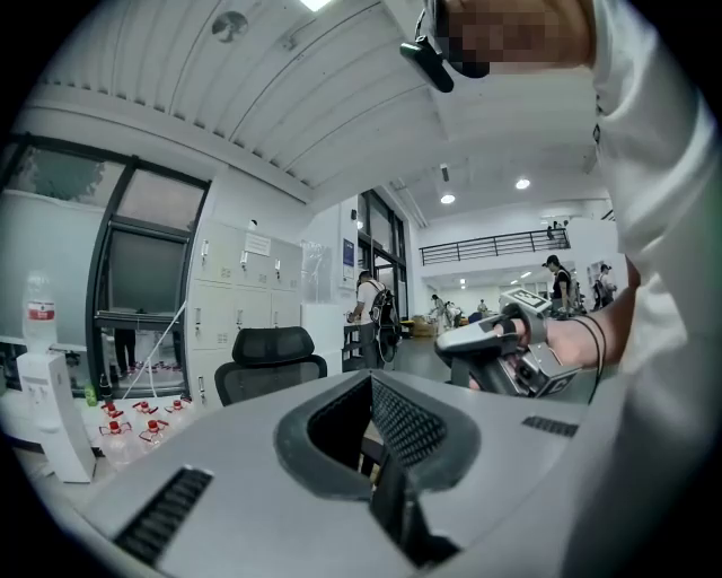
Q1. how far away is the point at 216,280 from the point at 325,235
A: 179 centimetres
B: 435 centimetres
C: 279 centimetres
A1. A

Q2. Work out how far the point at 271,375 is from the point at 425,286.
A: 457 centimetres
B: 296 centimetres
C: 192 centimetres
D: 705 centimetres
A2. D

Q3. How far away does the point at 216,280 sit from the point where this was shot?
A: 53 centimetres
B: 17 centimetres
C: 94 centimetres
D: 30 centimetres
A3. C

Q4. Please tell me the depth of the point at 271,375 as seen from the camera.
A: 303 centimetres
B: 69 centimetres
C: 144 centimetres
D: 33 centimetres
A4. B

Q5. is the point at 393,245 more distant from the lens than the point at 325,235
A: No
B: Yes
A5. B

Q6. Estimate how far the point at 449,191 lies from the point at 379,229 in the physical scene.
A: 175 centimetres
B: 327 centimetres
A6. B

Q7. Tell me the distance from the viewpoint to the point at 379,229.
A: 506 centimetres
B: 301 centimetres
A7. A

